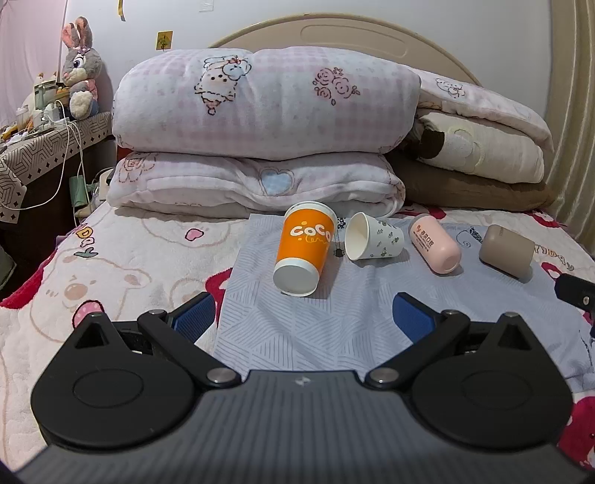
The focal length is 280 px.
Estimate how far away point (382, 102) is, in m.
0.461
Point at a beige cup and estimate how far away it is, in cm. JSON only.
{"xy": [507, 255], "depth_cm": 39.6}
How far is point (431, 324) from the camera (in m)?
0.099
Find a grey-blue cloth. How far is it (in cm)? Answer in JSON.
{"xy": [316, 320], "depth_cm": 33.3}
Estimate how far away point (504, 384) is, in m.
0.046
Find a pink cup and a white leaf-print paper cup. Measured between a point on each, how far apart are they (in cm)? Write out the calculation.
Pink cup: pixel (434, 250), depth ≈ 40.5 cm
White leaf-print paper cup: pixel (373, 241), depth ≈ 40.4 cm
Gap across the image ≈ 10.5 cm
Depth gap = 40.5 - 40.4 = 0.1 cm
Total distance = sqrt(gap across the image^2 + depth gap^2) = sqrt(10.5^2 + 0.1^2) = 10.5 cm
